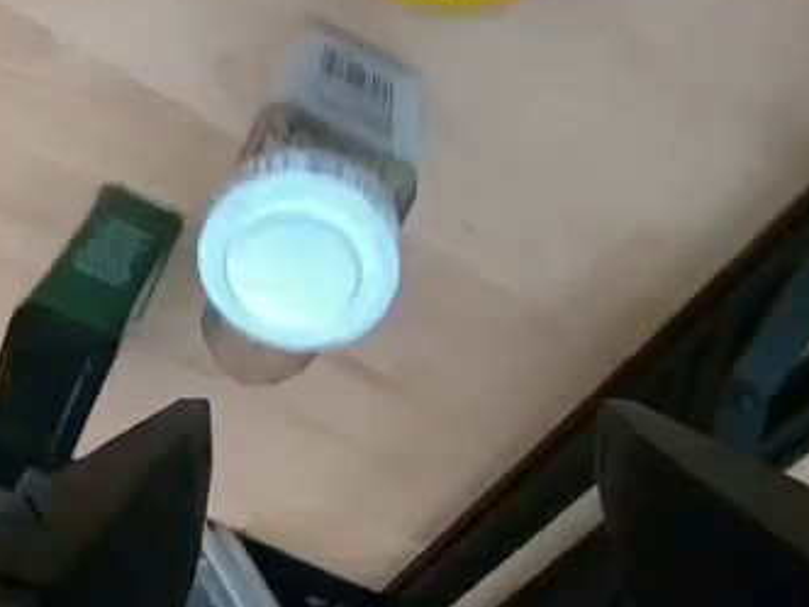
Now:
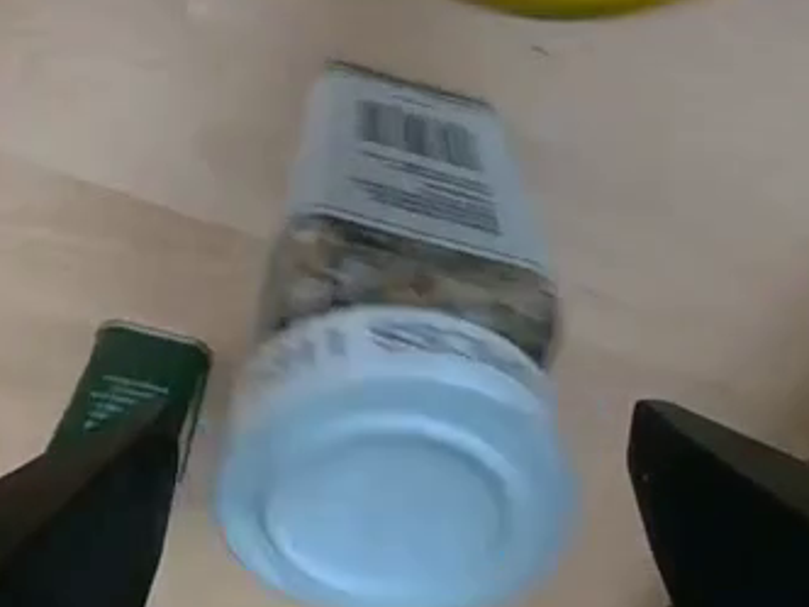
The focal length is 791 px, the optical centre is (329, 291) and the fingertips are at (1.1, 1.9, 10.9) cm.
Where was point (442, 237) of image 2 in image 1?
[356, 132]
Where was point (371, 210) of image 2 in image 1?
[318, 107]
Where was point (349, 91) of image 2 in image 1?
[319, 38]
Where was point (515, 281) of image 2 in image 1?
[393, 159]
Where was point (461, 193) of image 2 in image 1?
[376, 112]
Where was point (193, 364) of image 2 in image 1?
[170, 225]
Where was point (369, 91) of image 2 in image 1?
[332, 42]
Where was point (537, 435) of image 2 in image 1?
[385, 236]
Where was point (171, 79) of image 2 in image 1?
[198, 8]
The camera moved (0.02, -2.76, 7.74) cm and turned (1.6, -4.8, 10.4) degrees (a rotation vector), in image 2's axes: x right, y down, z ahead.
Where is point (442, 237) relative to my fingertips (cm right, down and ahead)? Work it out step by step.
In image 1: (356, 132)
Lens distortion: small
Without the rotation = (356, 132) rotated by (-1.6, 4.8, -10.4) degrees = (395, 146)
Parallax in y = 146 - 237 = -91 px
Pixels from centre = 146 - 291 = -145 px
Depth = (focal length · move down - pixels from centre · move ahead) / parallax = (791 · (-2.76) - (-145) · 7.74) / (-91) = (-2183.16 - (-1122.3)) / (-91) = -1060.86 / (-91) = 11.7 cm
Right of the camera = (x - centre x) · depth / focal length = (442 - 329) · 11.7 / 791 = 1.7 cm
Down from the camera = (y - centre y) · depth / focal length = (237 - 291) · 11.7 / 791 = -0.8 cm
Offset = (right, down, depth) - fingertips = (1.7, -0.8, 11.7) - (1.1, 1.9, 10.9) = (0.6, -2.7, 0.8) cm
Between the fingers? no
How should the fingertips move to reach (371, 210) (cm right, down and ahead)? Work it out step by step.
In image 1: (318, 107)
Lens distortion: small
Without the rotation = (318, 107) rotated by (-1.6, 4.8, -10.4) degrees = (353, 129)
Parallax in y = 129 - 210 = -81 px
Pixels from centre = 129 - 291 = -162 px
Depth = (focal length · move down - pixels from centre · move ahead) / parallax = (791 · (-2.76) - (-162) · 7.74) / (-81) = (-2183.16 - (-1253.88)) / (-81) = -929.28 / (-81) = 11.5 cm
Right of the camera = (x - centre x) · depth / focal length = (371 - 329) · 11.5 / 791 = 0.6 cm
Down from the camera = (y - centre y) · depth / focal length = (210 - 291) · 11.5 / 791 = -1.2 cm
Offset = (right, down, depth) - fingertips = (0.6, -1.2, 11.5) - (1.1, 1.9, 10.9) = (-0.5, -3.1, 0.6) cm
Between the fingers? no
